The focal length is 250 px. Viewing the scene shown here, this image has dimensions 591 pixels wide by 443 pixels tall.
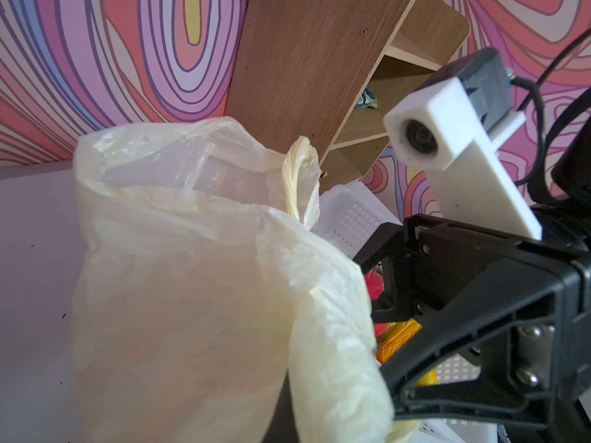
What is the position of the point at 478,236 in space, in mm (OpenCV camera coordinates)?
(95, 7, 124)

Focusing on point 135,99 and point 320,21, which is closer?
point 320,21

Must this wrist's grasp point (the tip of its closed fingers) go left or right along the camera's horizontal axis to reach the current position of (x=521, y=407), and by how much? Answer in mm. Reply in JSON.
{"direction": "right", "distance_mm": 90}

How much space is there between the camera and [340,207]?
1.631ft

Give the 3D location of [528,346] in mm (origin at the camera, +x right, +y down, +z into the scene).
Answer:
(96, 48, 98)

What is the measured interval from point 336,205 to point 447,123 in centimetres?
38.4

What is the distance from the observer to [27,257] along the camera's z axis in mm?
309

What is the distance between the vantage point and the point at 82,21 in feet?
1.077

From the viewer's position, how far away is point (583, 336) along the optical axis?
0.318 feet

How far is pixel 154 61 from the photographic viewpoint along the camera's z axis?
41.1 cm

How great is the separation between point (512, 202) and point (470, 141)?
39mm

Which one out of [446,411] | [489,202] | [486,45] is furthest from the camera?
[486,45]

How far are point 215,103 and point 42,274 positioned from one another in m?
0.398

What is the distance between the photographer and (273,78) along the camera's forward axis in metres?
0.445

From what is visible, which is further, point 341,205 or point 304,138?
point 341,205

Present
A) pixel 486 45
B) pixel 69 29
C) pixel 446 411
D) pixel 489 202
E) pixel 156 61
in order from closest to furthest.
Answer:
pixel 446 411 → pixel 489 202 → pixel 69 29 → pixel 156 61 → pixel 486 45

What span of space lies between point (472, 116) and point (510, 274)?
6.4 cm

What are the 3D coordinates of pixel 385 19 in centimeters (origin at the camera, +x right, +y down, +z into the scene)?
(11.2, -23.4, 29.8)

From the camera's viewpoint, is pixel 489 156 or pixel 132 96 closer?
pixel 489 156

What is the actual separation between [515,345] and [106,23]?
51.9 centimetres

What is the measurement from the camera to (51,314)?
28.7cm

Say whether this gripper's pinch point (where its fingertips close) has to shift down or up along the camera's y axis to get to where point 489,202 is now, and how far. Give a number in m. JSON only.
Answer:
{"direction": "up", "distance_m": 0.059}

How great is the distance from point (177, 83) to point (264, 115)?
0.529ft

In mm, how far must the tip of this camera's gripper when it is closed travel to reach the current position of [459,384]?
72

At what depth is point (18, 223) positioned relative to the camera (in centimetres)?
32.7

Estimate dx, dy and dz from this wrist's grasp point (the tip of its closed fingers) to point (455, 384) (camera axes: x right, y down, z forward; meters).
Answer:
(0.067, 0.017, 0.011)

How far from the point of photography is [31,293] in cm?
29.1
